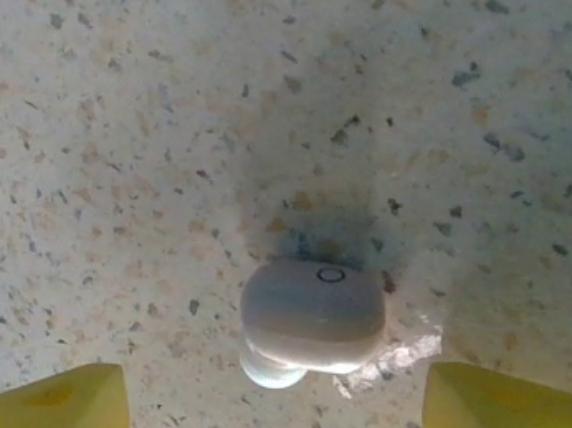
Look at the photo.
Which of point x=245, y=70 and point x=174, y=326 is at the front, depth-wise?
point x=245, y=70

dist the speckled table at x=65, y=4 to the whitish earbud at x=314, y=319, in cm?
about 5.9 cm

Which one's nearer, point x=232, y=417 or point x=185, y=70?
point x=185, y=70

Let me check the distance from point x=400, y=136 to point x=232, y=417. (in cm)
about 6.6 cm

